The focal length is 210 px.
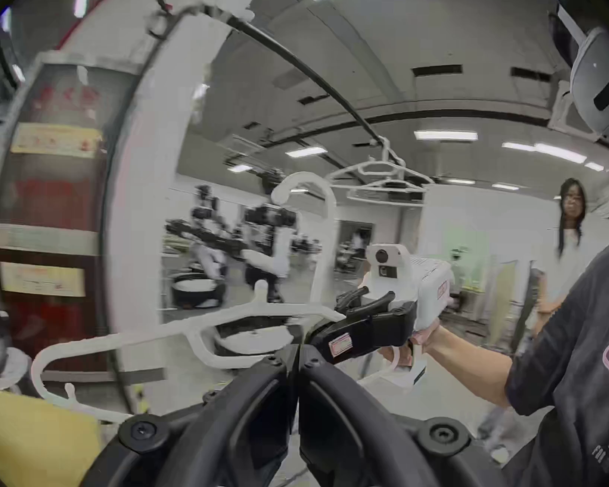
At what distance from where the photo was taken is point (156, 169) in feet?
2.904

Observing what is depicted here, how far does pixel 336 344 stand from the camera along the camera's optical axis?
0.539ft

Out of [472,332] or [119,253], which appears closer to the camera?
[119,253]

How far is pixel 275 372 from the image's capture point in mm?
74

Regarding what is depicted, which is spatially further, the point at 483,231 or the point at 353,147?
the point at 353,147

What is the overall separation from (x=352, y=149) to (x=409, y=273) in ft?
20.879

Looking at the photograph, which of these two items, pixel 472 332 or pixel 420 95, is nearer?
pixel 472 332

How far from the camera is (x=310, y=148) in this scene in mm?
5541

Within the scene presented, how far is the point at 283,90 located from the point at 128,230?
499.9 cm

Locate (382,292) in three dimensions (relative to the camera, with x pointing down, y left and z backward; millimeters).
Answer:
(54, -88, -225)

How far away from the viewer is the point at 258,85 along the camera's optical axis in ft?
13.020

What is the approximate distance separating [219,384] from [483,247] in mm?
5076

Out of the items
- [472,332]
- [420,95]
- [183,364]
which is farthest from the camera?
[420,95]

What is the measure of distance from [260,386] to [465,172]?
6.237 m

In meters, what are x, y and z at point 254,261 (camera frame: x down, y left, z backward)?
(0.104, 0.290, -1.195)

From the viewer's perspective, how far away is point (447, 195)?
421.3cm

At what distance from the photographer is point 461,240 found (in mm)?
3881

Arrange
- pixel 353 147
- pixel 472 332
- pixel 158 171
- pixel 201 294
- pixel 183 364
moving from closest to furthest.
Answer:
1. pixel 158 171
2. pixel 183 364
3. pixel 201 294
4. pixel 472 332
5. pixel 353 147

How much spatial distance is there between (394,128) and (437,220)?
241.8 centimetres

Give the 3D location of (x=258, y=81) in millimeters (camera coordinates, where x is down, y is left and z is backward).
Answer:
(-3705, 994, -3856)

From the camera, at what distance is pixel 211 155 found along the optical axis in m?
5.632

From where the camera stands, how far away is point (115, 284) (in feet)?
2.522

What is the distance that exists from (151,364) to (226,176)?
6088 millimetres
